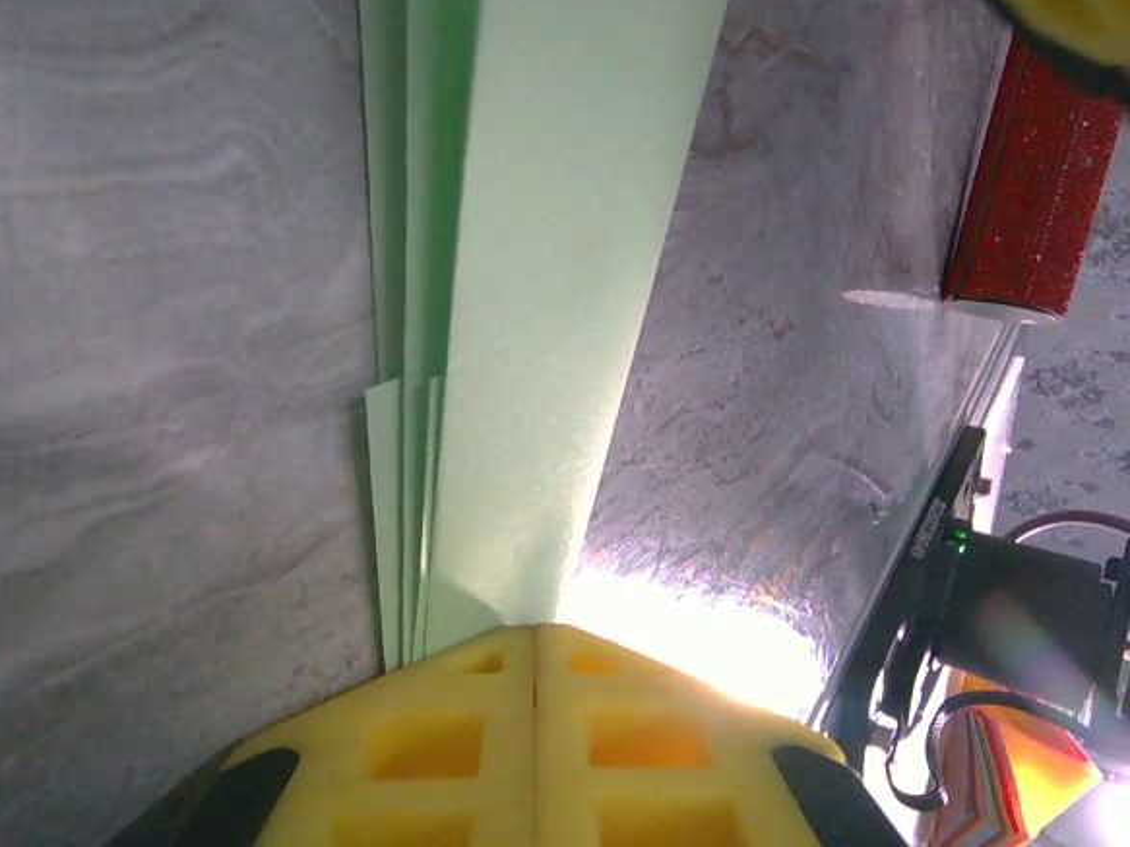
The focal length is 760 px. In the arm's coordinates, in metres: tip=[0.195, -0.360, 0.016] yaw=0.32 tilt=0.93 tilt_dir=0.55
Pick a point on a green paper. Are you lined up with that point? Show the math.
Green paper: pixel (601, 8)
Where the gripper would land if lowered vertically: (497, 653)
Gap right in the image: about 0.013 m
Gap up in the image: about 0.076 m
Image right, in the arm's axes = (cos(yaw), sin(yaw)) = (cos(0.32), sin(0.32)) = (0.949, 0.315)
Image up, in the arm's axes = (-sin(yaw), cos(yaw)) = (-0.315, 0.949)
Move = gap right * image right + gap up * image up = 0.013 * (0.949, 0.315) + 0.076 * (-0.315, 0.949) = (-0.012, 0.076) m
New position = tip + move = (0.195, -0.360) + (-0.012, 0.076) = (0.183, -0.284) m
Distance to move = sqrt((-0.012)^2 + 0.076^2) = 0.077 m
Lined up (within 0.02 m)? 0.077 >= 0.02, so no
